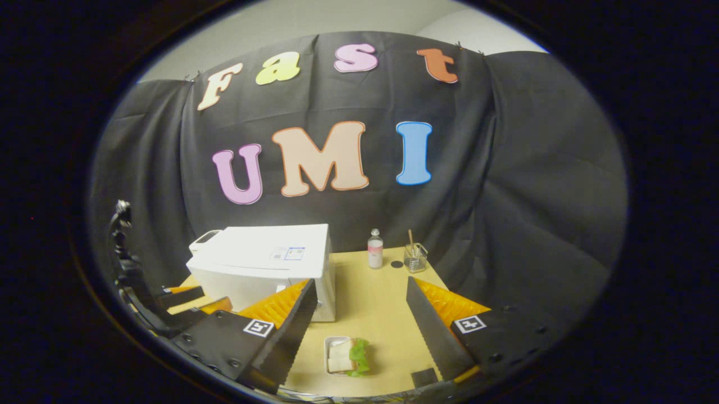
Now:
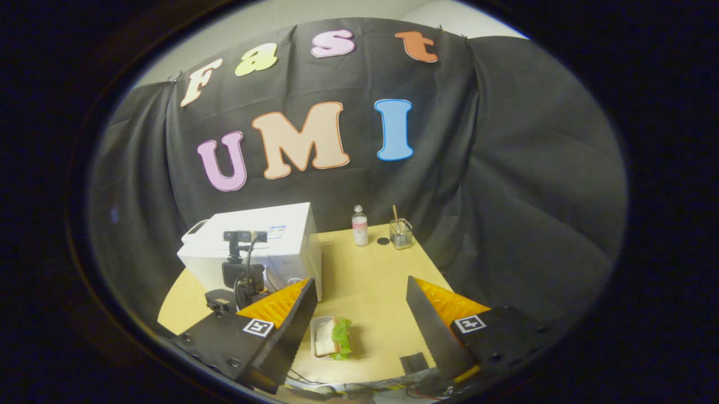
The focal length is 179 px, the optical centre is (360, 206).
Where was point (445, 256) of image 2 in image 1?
[455, 278]
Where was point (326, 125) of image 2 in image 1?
[347, 145]
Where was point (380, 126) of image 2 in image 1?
[400, 149]
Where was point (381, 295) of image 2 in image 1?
[395, 318]
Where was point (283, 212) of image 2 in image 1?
[301, 233]
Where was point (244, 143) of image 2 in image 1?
[262, 157]
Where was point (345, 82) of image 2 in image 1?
[368, 100]
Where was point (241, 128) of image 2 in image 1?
[260, 141]
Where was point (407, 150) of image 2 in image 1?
[425, 175]
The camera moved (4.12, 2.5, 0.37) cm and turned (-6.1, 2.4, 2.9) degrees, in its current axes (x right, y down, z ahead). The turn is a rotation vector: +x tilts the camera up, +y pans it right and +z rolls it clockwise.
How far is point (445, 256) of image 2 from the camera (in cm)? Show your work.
Match in image 1: (455, 278)
Lens distortion: too large to triangulate
Depth by eye ≈ 95.1 cm
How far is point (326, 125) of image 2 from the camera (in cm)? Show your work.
Match in image 1: (347, 145)
Lens distortion: too large to triangulate
Depth by eye ≈ 62.4 cm
